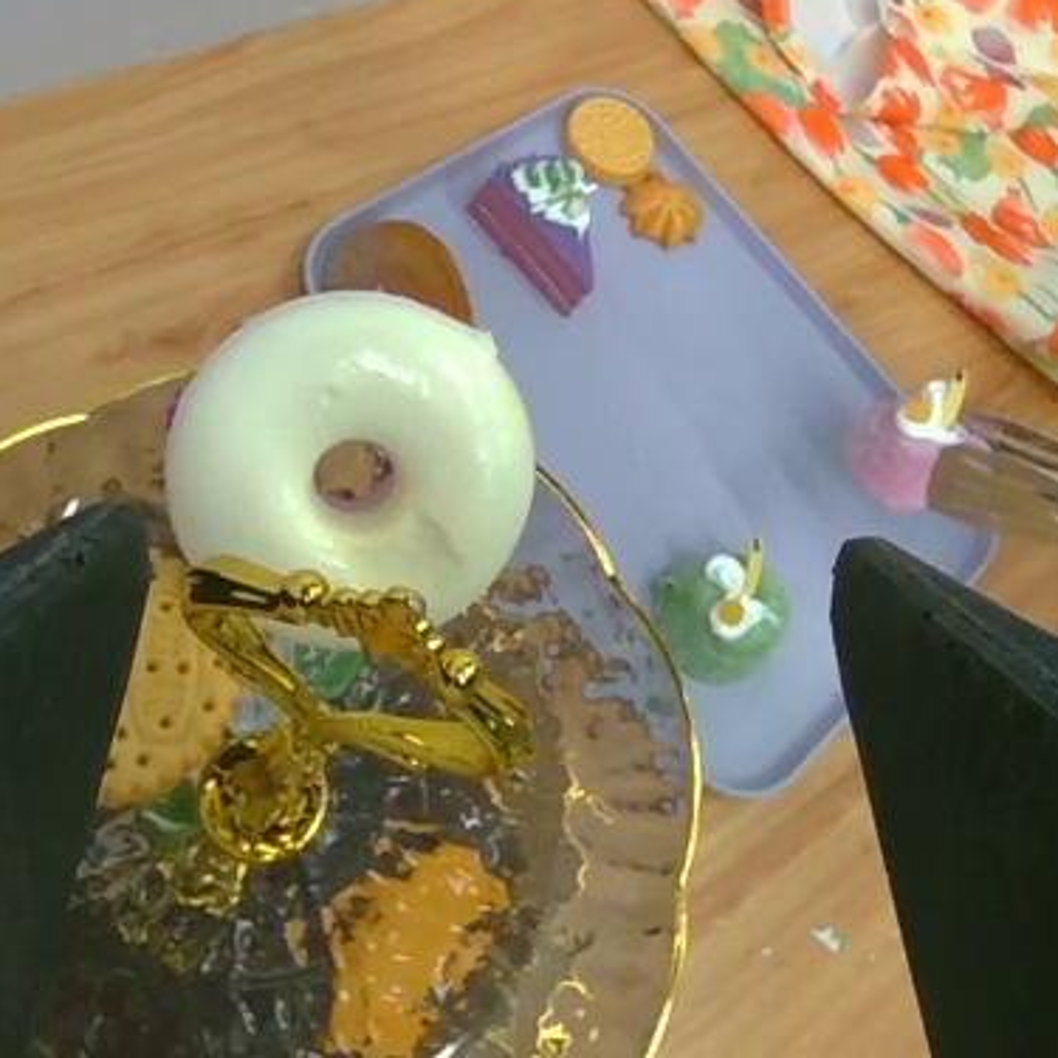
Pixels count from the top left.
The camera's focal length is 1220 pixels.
<question>To put the small pink pastry at pixel (904,455) where the green pastry at pixel (723,613) is, should it go right or left in the photo?</question>
<answer>left</answer>
<question>Which side of the image would the small pink pastry at pixel (904,455) move toward on its way to the purple cake slice at pixel (531,229), the left or the right?</question>
<answer>left</answer>
<question>As seen in the frame, should the green pastry at pixel (723,613) be carried up or down to reach the purple cake slice at pixel (531,229)?</question>
<answer>up</answer>
<question>In terms of width, is the purple cake slice at pixel (531,229) smaller than 3 cm? Yes or no?</question>
<answer>no</answer>
